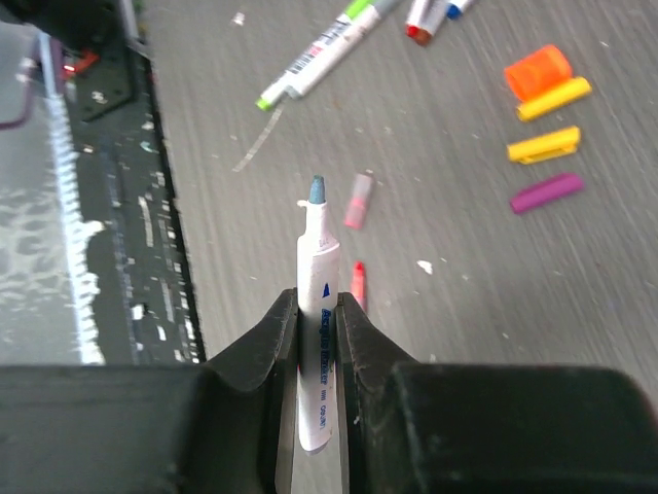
The spot at (80, 20) sits 383 millimetres from the camera.
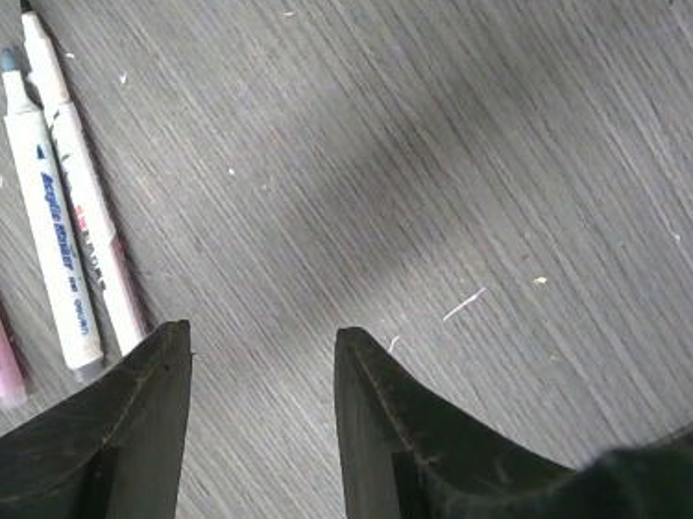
The spot at (647, 420) sits 246 millimetres from the camera.
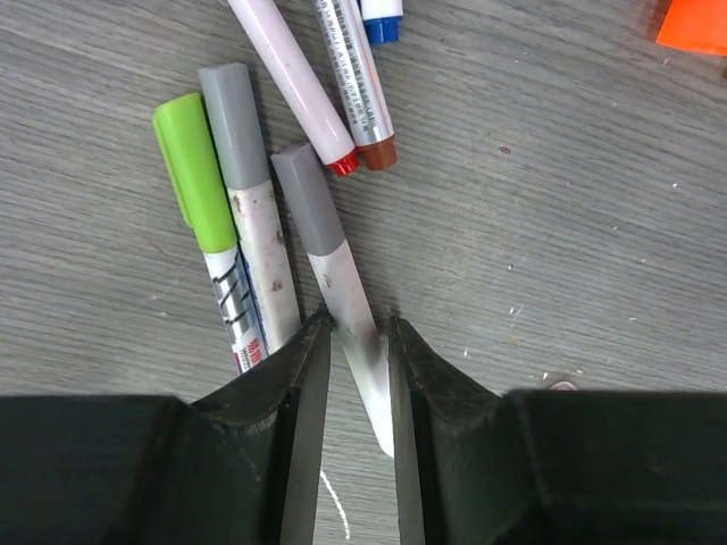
The spot at (310, 262) sits 138 millimetres from the camera.
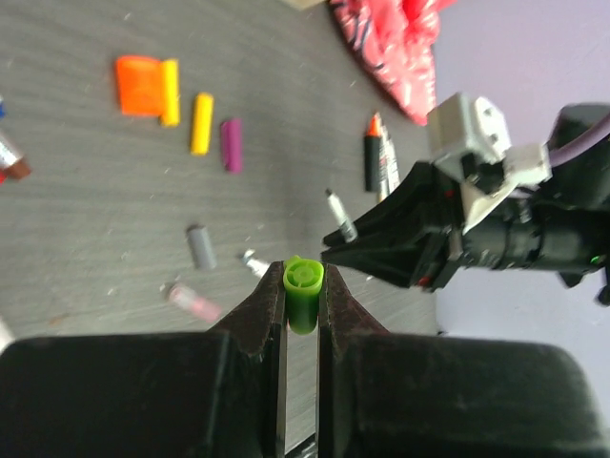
The spot at (135, 186) sits 233 millimetres from the camera.
